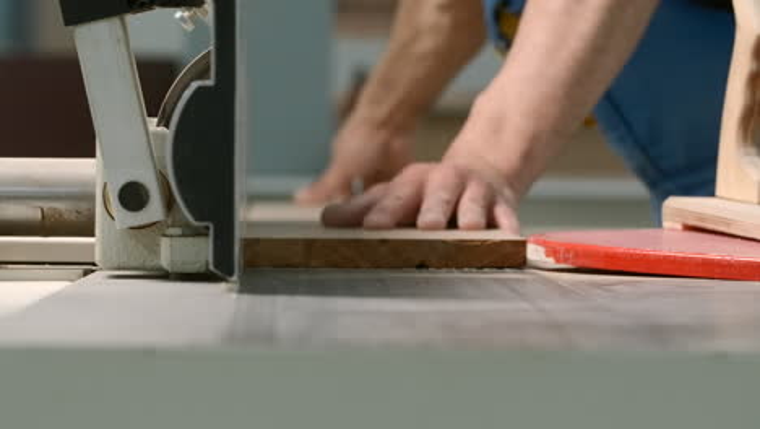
the wooden block at 377,249 z distance from camera = 1043 millimetres
